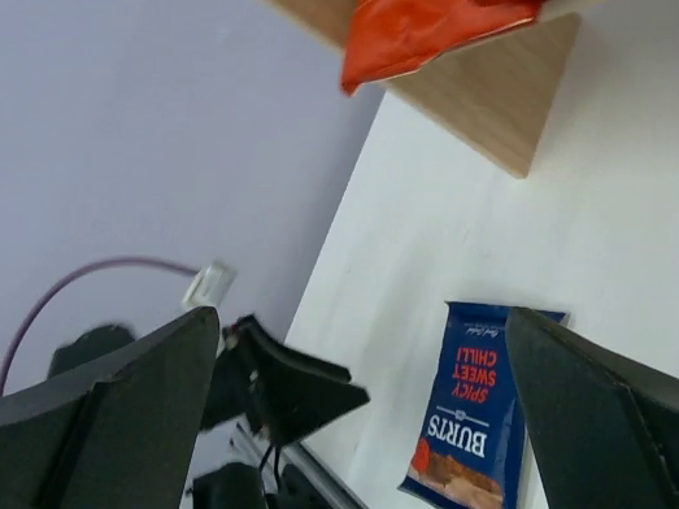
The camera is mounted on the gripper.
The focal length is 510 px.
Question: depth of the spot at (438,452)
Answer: 46.5 centimetres

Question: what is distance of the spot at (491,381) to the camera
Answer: 44.1 centimetres

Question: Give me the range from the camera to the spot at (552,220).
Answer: 48.3 centimetres

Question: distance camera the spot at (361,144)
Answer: 92.8 centimetres

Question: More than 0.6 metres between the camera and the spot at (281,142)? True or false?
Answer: true

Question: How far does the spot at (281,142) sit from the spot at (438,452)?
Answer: 57.2 centimetres

